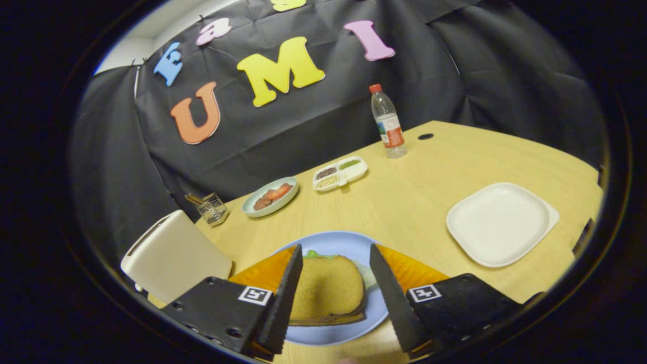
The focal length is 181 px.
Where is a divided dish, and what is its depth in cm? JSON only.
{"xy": [340, 173], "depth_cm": 50.5}
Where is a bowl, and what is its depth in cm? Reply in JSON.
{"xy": [270, 196], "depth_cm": 52.0}
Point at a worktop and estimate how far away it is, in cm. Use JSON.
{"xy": [403, 197], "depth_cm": 32.0}
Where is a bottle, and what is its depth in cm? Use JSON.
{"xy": [387, 122], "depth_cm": 44.8}
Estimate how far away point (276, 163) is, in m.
0.794
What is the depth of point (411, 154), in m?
0.471
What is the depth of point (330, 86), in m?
0.724
